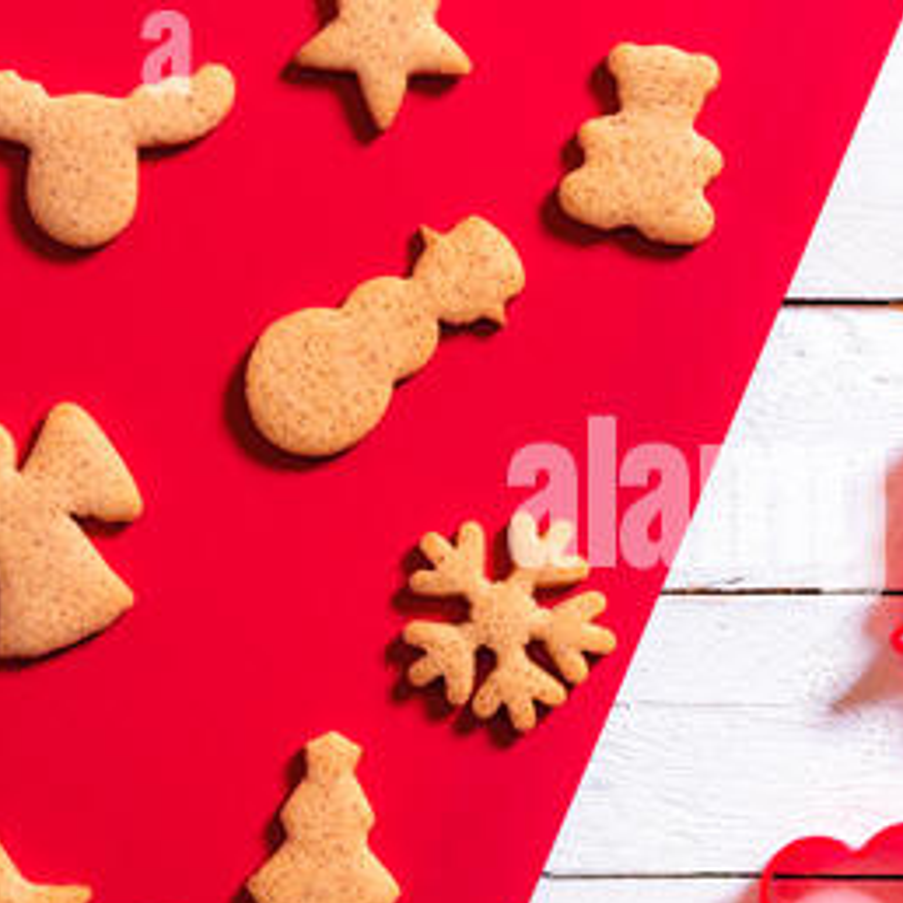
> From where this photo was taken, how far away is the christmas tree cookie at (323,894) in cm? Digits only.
62.4
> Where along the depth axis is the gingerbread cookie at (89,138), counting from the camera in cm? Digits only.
61.4
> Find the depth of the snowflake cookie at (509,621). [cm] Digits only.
62.4
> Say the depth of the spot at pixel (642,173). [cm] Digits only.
62.2
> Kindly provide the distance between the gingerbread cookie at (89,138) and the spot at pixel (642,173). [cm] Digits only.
14.3
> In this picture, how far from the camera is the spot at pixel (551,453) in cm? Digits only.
63.1
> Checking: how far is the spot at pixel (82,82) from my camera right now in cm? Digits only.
62.0
